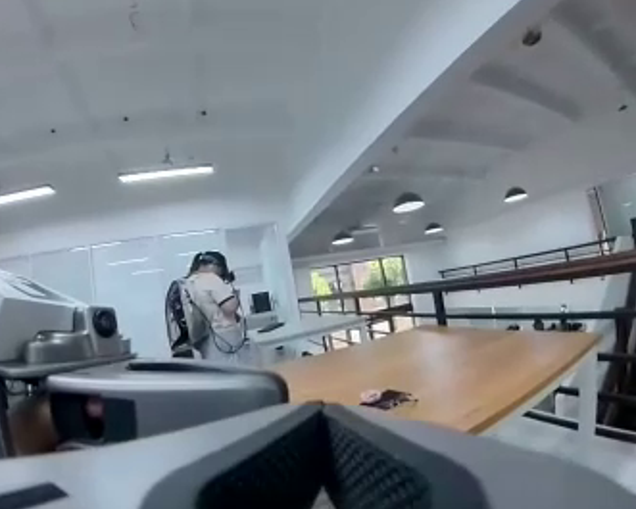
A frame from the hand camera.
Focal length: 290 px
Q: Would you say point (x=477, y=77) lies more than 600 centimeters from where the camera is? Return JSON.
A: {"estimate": false}
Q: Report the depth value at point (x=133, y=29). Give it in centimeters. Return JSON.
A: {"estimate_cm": 213.7}
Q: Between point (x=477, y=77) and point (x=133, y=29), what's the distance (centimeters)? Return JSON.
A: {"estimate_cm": 428.5}
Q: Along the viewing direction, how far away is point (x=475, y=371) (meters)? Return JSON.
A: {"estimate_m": 0.739}
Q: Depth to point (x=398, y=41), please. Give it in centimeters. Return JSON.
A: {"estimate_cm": 175.4}
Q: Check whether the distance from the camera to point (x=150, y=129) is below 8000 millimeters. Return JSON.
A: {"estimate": true}
